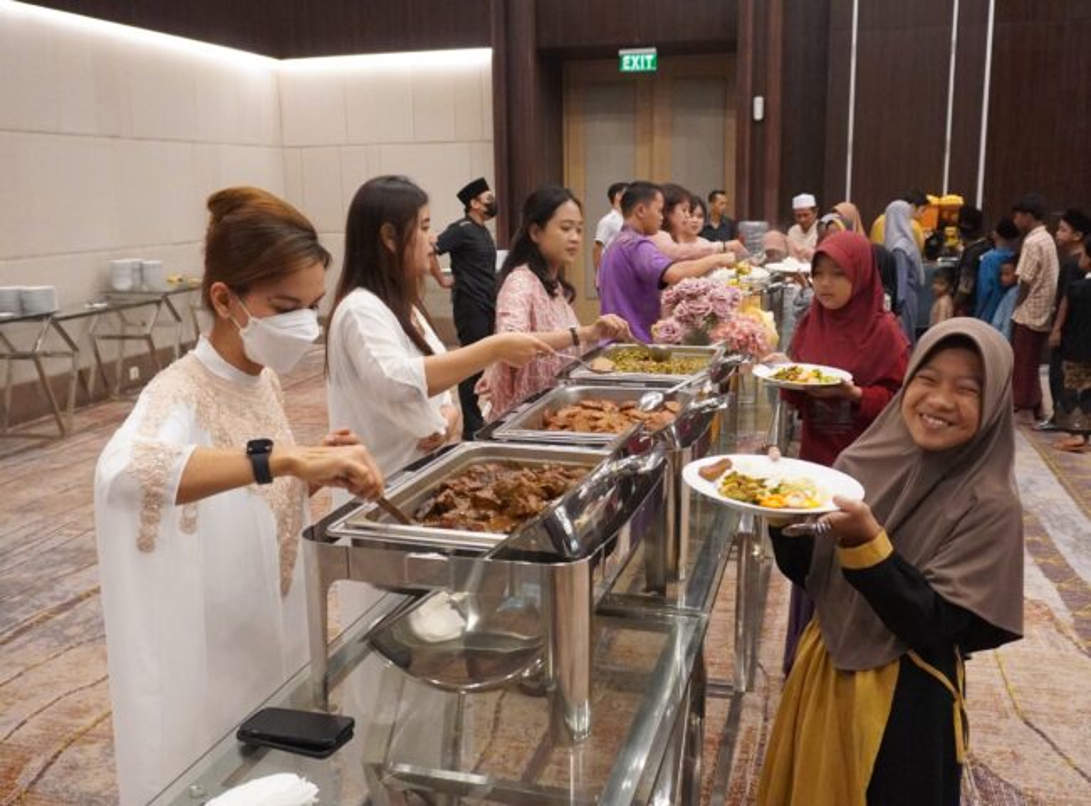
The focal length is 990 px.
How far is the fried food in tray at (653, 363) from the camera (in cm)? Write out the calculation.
Opposite edges: (609, 357), (709, 362)
Actual size across the line of sight ≈ 26.1 cm
Size in pixels = √((709 − 609)² + (362 − 357)²) = 100 px
Distance from the camera = focal length × actual size / size in pixels = 990 × 26.1 / 100 = 258.4 cm
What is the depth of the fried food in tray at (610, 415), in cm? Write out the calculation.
Opposite edges: (542, 416), (674, 418)
Actual size across the line of sight ≈ 26.5 cm
Size in pixels = √((674 − 542)² + (418 − 416)²) = 132 px
Distance from the camera = focal length × actual size / size in pixels = 990 × 26.5 / 132 = 198.8 cm
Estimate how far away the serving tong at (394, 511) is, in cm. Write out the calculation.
Opposite edges: (378, 497), (411, 524)
Actual size across the line of sight ≈ 5.9 cm
Size in pixels = √((411 − 378)² + (524 − 497)²) = 43 px
Distance from the camera = focal length × actual size / size in pixels = 990 × 5.9 / 43 = 135.8 cm
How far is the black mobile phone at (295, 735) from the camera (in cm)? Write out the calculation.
Opposite edges: (242, 723), (351, 739)
Actual size across the line of sight ≈ 11.9 cm
Size in pixels = √((351 − 242)² + (739 − 723)²) = 110 px
Distance from the camera = focal length × actual size / size in pixels = 990 × 11.9 / 110 = 107.1 cm
